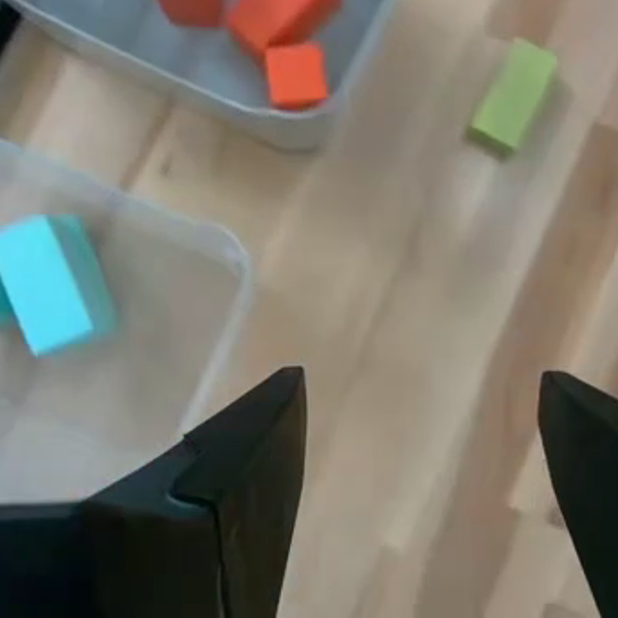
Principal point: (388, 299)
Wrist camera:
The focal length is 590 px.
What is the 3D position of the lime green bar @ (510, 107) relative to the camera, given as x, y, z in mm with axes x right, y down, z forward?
[70, -109, 330]
